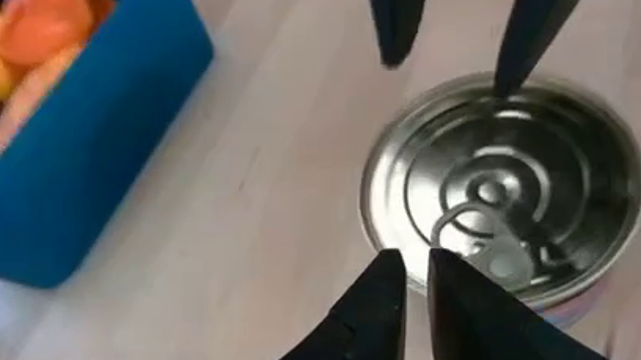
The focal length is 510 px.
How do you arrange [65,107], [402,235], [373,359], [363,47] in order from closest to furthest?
[373,359], [402,235], [65,107], [363,47]

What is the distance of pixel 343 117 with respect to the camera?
25.8cm

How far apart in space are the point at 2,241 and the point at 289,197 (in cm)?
11.9

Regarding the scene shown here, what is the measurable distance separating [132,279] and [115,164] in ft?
0.19

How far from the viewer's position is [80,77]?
0.23m

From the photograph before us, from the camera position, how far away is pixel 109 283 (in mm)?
244

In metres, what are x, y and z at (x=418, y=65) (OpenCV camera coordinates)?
(0.052, -0.060, 0.263)

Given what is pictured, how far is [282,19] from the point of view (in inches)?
12.55

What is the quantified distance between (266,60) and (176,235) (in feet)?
0.38

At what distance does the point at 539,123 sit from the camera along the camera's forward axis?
16.2 cm

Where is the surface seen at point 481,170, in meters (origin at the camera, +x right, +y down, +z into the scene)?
(0.053, -0.003, 0.163)

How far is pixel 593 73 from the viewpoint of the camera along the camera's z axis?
228 millimetres

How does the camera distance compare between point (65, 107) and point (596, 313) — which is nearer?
point (596, 313)

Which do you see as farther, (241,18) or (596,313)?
(241,18)

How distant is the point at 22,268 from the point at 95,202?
0.04 meters

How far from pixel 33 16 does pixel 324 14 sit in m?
0.16

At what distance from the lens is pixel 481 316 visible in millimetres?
72

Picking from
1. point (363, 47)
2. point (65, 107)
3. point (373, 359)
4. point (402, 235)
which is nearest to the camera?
point (373, 359)

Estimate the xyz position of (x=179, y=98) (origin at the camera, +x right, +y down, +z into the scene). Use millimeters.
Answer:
(-78, -46, 290)

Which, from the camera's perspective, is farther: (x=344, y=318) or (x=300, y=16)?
(x=300, y=16)

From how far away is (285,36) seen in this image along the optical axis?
30.8 centimetres

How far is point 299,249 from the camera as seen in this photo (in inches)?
8.78

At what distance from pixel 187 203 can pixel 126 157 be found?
4.0cm
